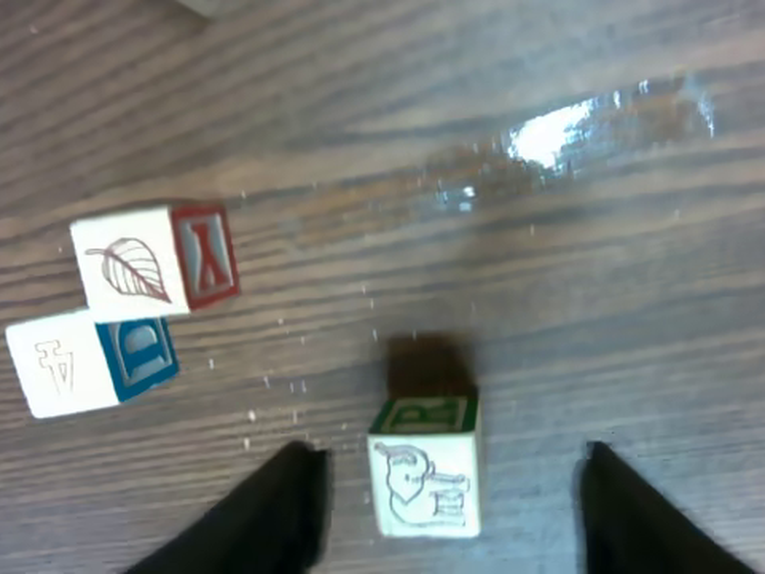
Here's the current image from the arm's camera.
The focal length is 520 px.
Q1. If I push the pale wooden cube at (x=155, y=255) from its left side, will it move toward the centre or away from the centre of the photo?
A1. toward the centre

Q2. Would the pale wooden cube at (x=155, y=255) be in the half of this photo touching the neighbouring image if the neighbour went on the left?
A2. yes

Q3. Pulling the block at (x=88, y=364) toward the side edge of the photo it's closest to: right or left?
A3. left

